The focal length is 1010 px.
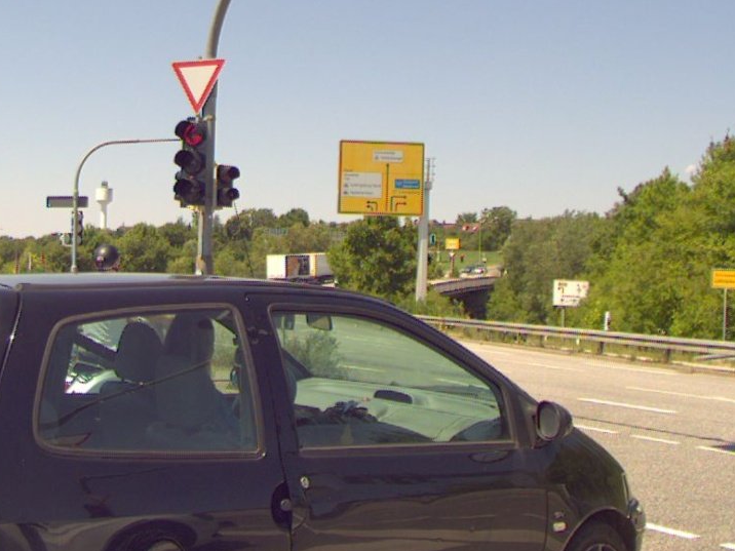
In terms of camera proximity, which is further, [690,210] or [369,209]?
[369,209]

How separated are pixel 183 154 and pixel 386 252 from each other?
1885 inches

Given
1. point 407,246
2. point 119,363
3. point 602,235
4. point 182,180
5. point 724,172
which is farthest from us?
point 602,235

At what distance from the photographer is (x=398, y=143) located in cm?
5124

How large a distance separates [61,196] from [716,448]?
85.9 ft

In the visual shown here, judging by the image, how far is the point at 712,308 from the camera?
41.1 m

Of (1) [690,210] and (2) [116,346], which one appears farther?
(1) [690,210]

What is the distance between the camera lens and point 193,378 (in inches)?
152

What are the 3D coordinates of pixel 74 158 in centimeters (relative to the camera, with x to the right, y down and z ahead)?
(-968, -375, 3238)

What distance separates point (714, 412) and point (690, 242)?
35.6m

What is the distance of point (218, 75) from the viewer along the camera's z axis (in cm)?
1385

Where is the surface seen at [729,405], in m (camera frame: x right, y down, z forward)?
(4.61, 1.65, 14.83)

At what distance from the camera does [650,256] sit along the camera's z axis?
47910mm

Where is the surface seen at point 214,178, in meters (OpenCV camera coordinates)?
(-2.18, -1.32, 14.16)

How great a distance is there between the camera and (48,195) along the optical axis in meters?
32.2

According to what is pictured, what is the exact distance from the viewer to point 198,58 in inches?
547

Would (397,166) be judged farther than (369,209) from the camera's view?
No

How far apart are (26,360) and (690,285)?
1696 inches

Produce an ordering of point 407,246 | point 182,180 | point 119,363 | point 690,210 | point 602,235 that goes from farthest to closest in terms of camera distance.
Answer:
point 602,235, point 407,246, point 690,210, point 182,180, point 119,363

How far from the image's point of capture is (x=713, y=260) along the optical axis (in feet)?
132

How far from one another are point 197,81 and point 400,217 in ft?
160

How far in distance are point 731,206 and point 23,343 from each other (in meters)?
44.8

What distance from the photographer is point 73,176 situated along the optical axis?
32.3 m
